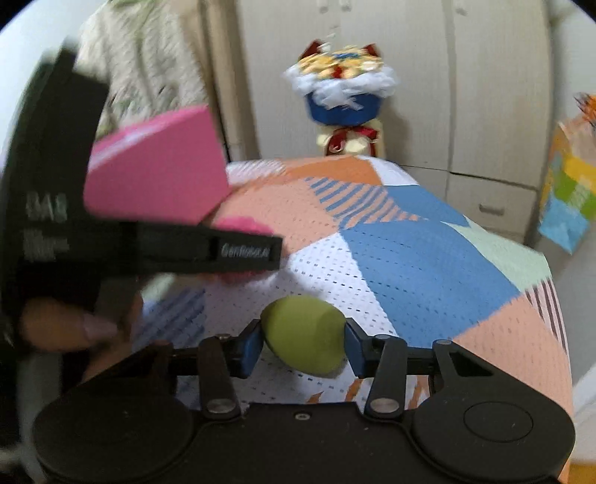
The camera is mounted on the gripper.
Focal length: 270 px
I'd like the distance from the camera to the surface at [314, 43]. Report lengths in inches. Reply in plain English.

The distance from the camera to the surface at [314, 43] comes out to 23.4 in.

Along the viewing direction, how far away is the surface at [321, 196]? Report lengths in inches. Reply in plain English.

The range from the camera to the surface at [321, 196] is 11.5 in.

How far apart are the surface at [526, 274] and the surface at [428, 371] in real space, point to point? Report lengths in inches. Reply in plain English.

The surface at [526, 274] and the surface at [428, 371] sit about 7.9 in from each other.

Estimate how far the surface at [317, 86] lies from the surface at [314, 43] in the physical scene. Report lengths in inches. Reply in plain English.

The actual distance between the surface at [314, 43] and the surface at [317, 86] is close to 8.3 in.

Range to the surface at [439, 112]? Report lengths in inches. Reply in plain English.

In this image, the depth of the surface at [439, 112] is roughly 27.2 in.

